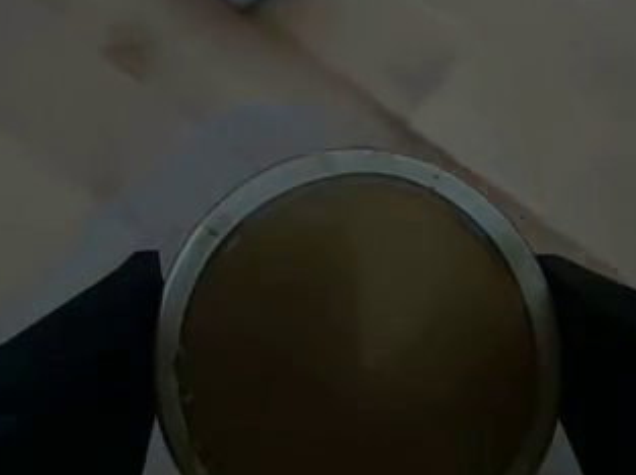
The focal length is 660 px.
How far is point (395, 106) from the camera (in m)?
0.25
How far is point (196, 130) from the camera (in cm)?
24.6
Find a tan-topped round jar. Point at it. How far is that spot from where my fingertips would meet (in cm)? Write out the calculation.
Where the fingertips would meet: at (361, 278), depth ≈ 10.9 cm
Tan-topped round jar: at (350, 335), depth ≈ 9.2 cm
Ahead = object depth - fingertip depth = 9.2 - 10.9 = -1.7 cm
Right of the fingertips ≈ -0.3 cm
Down from the fingertips ≈ 0.5 cm
Total distance = √(ahead² + right² + down²) = √((-1.7)² + (-0.3)² + 0.5²) = 1.8 cm
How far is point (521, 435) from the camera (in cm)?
9.1
